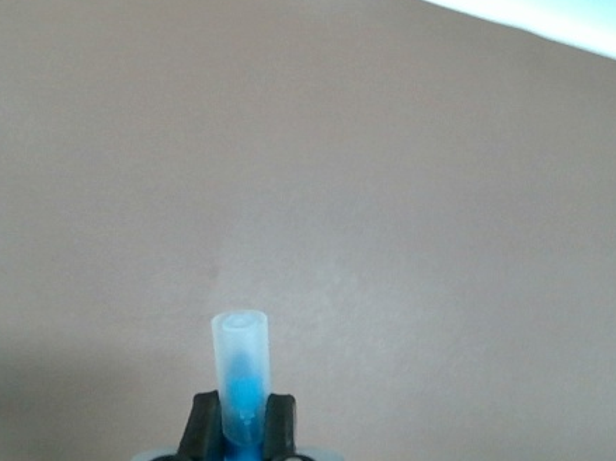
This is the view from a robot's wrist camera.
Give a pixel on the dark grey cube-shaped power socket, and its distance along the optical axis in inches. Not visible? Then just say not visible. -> not visible
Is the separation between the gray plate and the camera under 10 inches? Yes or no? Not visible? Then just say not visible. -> not visible
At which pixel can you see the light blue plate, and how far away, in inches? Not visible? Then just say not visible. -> not visible
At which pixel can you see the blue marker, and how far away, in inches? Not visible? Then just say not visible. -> (x=240, y=373), 5.7 inches
